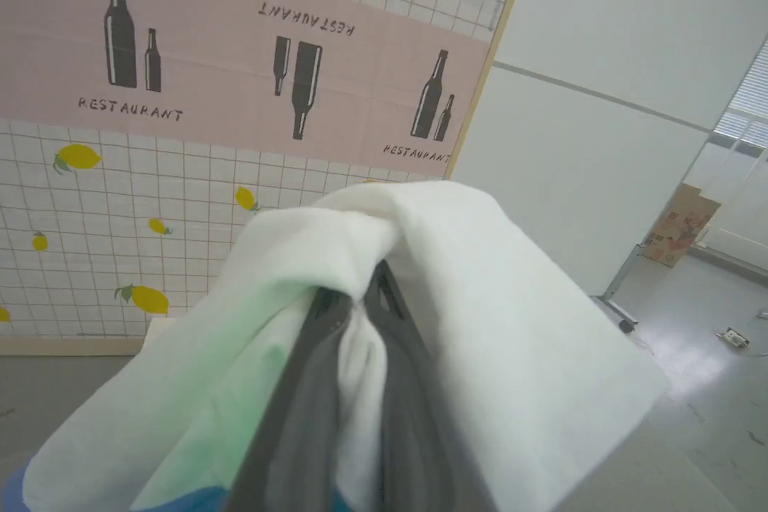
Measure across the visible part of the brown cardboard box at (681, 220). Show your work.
Real size ~ 49.8 cm
Endpoints: (654, 259), (700, 194)
Size in pixels = sqrt((700 - 654)**2 + (259 - 194)**2) = 80 px
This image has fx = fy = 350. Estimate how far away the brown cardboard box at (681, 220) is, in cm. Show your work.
Depth = focal length * real size / size in pixels = 350 * 49.8 / 80 = 217.9 cm
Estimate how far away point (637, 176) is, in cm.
125.8
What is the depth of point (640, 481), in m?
0.519
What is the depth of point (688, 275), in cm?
230.8
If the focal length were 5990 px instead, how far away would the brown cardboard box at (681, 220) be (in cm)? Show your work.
Depth = focal length * real size / size in pixels = 5990 * 49.8 / 80 = 3728.8 cm
